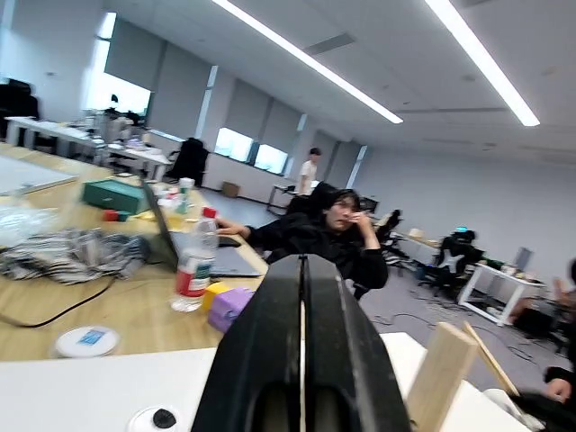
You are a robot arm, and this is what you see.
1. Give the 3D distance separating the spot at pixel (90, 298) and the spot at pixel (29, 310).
Approximately 3.7 in.
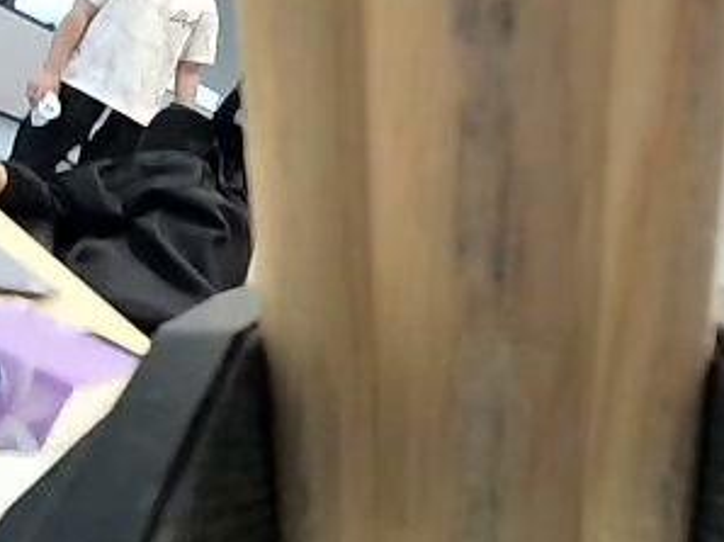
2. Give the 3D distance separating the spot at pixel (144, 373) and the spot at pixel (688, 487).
Approximately 2.1 in.
